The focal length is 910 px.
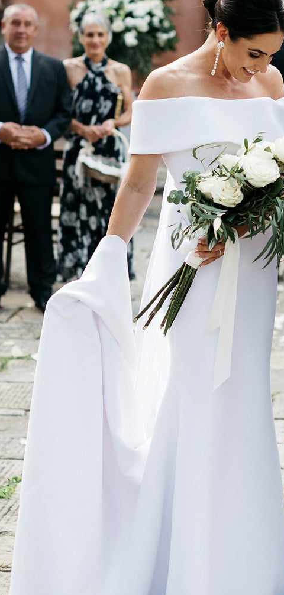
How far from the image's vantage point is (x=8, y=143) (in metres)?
6.40

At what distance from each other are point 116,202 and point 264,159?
54 centimetres

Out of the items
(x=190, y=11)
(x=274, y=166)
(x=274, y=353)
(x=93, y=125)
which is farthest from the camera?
(x=190, y=11)

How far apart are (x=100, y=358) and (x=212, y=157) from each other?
2.29ft

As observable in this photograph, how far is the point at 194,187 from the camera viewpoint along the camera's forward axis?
8.46 feet

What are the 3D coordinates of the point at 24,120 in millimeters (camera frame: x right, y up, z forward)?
(-849, 1284, 6549)

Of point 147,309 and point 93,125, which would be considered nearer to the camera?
point 147,309

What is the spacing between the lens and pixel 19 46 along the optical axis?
21.1ft

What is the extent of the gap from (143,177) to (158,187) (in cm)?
885

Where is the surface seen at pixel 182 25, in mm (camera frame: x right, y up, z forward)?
(547, 3675, 12233)

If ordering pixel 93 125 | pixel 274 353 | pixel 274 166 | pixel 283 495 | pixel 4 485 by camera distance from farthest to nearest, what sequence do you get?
pixel 93 125 → pixel 274 353 → pixel 4 485 → pixel 283 495 → pixel 274 166

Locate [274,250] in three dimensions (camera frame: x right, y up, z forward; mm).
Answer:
(389, 137, 2668)

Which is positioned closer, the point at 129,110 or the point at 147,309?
the point at 147,309

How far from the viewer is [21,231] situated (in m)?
7.54

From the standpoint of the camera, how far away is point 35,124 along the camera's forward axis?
21.5 feet

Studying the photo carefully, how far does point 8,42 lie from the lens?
6.48m

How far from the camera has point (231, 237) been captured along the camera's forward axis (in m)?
2.56

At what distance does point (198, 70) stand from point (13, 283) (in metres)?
5.23

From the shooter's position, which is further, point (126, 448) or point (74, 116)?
point (74, 116)

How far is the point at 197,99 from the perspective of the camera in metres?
2.67

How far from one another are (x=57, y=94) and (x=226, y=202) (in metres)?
4.44

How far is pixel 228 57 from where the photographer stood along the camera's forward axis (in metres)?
2.65

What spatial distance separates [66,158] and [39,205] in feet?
2.00
